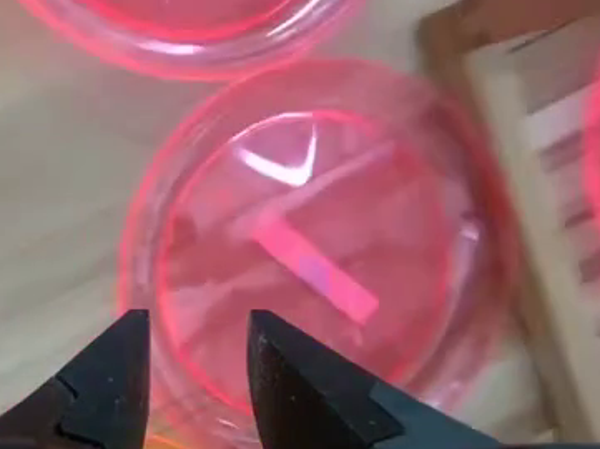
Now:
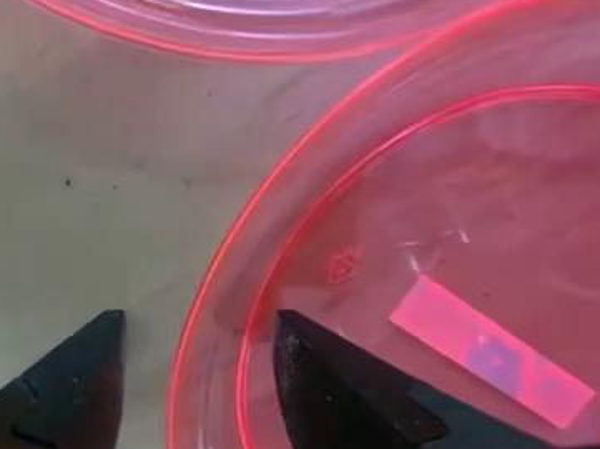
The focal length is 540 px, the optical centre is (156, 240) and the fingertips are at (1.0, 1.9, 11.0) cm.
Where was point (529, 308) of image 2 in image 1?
[335, 240]
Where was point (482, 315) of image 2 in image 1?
[306, 240]
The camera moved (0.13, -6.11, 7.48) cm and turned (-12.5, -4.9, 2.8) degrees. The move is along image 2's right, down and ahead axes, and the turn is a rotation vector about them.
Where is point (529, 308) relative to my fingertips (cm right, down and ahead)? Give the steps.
Match in image 1: (335, 240)
Lens distortion: small
Without the rotation = (335, 240) rotated by (12.5, 4.9, -2.8) degrees = (390, 108)
Parallax in y = 108 - 308 = -200 px
Pixels from centre = 108 - 240 = -132 px
Depth = (focal length * move down - pixels from centre * move ahead) / parallax = (540 * (-6.11) - (-132) * 7.48) / (-200) = (-3299.4 - (-987.36)) / (-200) = -2312.04 / (-200) = 11.6 cm
Right of the camera = (x - centre x) * depth / focal length = (529 - 156) * 11.6 / 540 = 8.0 cm
Down from the camera = (y - centre y) * depth / focal length = (308 - 240) * 11.6 / 540 = 1.5 cm
From the fingertips = (right, down, depth) - fingertips = (8.0, 1.5, 11.6) - (1.0, 1.9, 11.0) = (7.0, -0.4, 0.6) cm
Between the fingers? no
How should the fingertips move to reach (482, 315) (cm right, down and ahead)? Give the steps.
Match in image 1: (306, 240)
Lens distortion: small
Without the rotation = (306, 240) rotated by (12.5, 4.9, -2.8) degrees = (359, 109)
Parallax in y = 109 - 315 = -206 px
Pixels from centre = 109 - 240 = -131 px
Depth = (focal length * move down - pixels from centre * move ahead) / parallax = (540 * (-6.11) - (-131) * 7.48) / (-206) = (-3299.4 - (-979.88)) / (-206) = -2319.52 / (-206) = 11.3 cm
Right of the camera = (x - centre x) * depth / focal length = (482 - 156) * 11.3 / 540 = 6.8 cm
Down from the camera = (y - centre y) * depth / focal length = (315 - 240) * 11.3 / 540 = 1.6 cm
From the fingertips = (right, down, depth) - fingertips = (6.8, 1.6, 11.3) - (1.0, 1.9, 11.0) = (5.8, -0.3, 0.3) cm
Between the fingers? no
